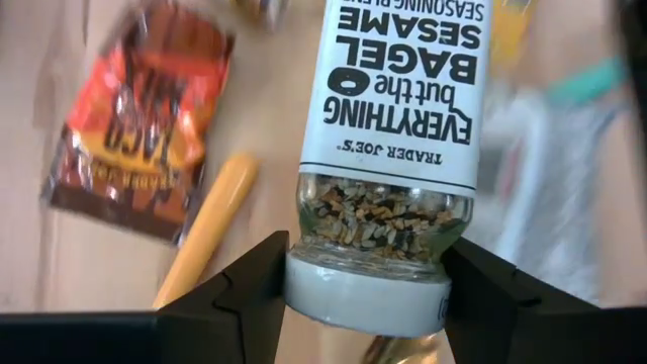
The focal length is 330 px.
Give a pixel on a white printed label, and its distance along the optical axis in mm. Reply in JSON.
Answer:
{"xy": [384, 152], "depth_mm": 74}

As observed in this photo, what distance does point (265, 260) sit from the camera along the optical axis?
80mm

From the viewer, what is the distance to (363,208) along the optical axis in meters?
0.074

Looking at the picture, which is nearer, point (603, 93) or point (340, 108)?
point (340, 108)

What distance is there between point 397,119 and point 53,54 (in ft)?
0.690

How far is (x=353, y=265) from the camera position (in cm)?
7.3

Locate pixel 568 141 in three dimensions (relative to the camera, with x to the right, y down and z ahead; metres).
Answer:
(0.118, -0.021, 0.157)

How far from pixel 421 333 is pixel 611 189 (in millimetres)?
232

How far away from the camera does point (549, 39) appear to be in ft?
0.767

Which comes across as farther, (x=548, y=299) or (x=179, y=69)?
(x=179, y=69)

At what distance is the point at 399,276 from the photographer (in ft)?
0.233

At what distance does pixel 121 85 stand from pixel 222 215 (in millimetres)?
82

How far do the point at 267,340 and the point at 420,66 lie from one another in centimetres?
7.4

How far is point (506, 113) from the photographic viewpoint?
162 millimetres

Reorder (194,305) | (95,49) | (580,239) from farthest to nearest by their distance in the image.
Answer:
1. (95,49)
2. (580,239)
3. (194,305)

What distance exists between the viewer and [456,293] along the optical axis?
3.13 inches

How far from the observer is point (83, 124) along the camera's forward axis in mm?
165

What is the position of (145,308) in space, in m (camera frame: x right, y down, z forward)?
(-0.095, 0.065, 0.169)

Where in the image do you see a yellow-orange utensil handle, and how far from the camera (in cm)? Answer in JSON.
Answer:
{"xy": [207, 228], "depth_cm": 17.4}
